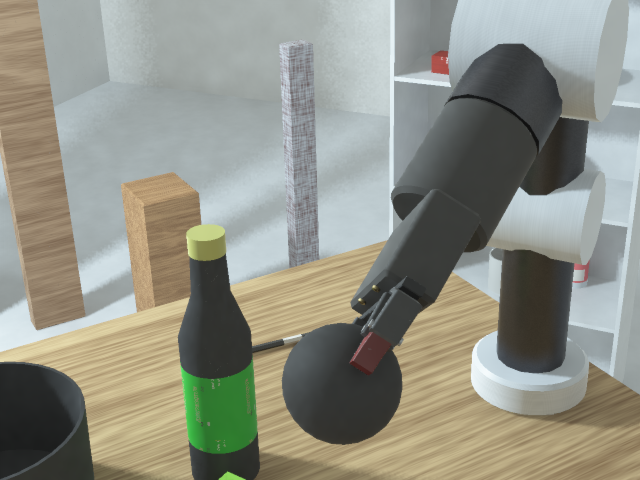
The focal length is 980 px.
- The ball near x=339, y=386 is how far from the camera in cm?
- The camera is 51 centimeters from the ball near x=339, y=386.
- Tell me how much more distant the spot at x=230, y=213 is than the spot at x=624, y=6. Use cm.
- The spot at x=230, y=213 is 273 centimeters farther back.
- From where this photo was taken, how far away is the bottle near x=217, y=366 in cm?
- 78 centimeters from the camera.
- Camera distance of the spot at x=231, y=269 in cm?
- It's about 297 centimeters away.
- The spot at x=237, y=382 vs the spot at x=383, y=208, which is nearer the lens?
- Pretty sure it's the spot at x=237, y=382.
- farther from camera: the spot at x=222, y=252 or the spot at x=19, y=286?
- Looks like the spot at x=19, y=286.
